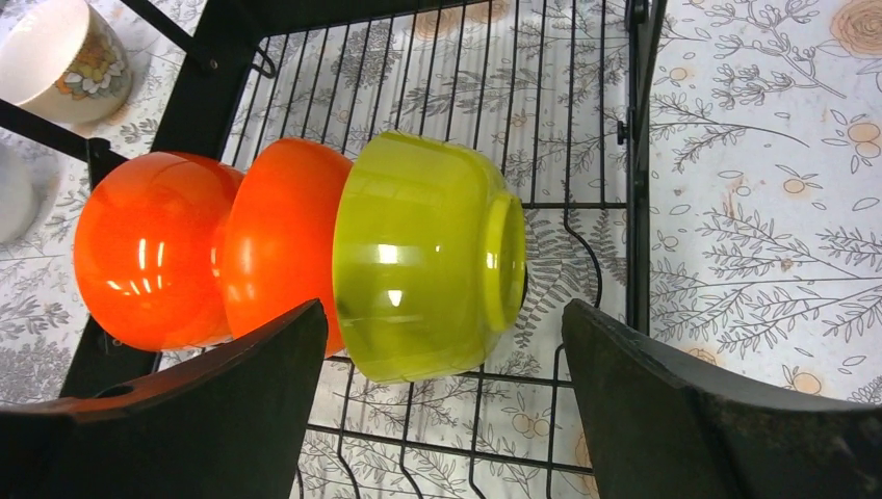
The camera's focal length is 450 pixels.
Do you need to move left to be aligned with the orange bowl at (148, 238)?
Yes

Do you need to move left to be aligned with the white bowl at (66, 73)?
Yes

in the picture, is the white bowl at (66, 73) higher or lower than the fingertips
Higher

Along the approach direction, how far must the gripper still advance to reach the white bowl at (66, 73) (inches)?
Approximately 10.2 in

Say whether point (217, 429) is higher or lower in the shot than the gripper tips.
Lower

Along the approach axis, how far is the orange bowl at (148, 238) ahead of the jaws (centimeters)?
Approximately 5.0 cm

